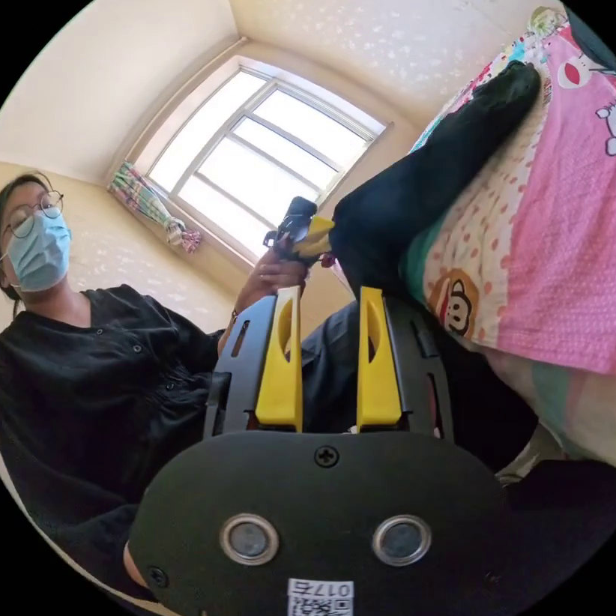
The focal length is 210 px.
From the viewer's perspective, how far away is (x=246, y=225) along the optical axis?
182.0 cm

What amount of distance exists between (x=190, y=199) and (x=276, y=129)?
1117mm

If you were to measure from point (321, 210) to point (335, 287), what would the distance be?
64.0 centimetres

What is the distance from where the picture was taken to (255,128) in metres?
1.623

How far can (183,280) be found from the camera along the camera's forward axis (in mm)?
1377

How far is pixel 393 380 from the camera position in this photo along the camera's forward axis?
0.225ft

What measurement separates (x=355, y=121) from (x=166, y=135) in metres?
2.188

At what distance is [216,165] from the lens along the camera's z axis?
1.712 meters

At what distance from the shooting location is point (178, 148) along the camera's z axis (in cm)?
169.8

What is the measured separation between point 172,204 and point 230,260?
0.872 metres

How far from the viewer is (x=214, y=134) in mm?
1630

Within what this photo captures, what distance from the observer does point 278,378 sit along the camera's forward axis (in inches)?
2.91

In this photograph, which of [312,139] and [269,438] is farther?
[312,139]

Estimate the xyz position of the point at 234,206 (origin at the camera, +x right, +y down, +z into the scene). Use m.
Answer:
(-0.708, -0.949, 1.788)

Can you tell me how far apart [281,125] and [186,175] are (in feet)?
3.641

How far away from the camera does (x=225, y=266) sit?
171.2 centimetres

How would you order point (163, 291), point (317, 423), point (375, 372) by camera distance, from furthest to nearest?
point (163, 291), point (317, 423), point (375, 372)

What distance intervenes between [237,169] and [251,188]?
0.888ft

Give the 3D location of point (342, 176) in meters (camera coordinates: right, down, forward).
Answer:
(0.272, -1.099, 1.530)

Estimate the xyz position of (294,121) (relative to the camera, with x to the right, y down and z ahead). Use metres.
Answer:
(-0.179, -1.876, 1.606)

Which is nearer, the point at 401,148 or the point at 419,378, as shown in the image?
the point at 419,378

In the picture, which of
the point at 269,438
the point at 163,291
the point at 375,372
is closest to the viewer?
the point at 269,438

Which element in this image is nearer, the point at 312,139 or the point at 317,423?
the point at 317,423
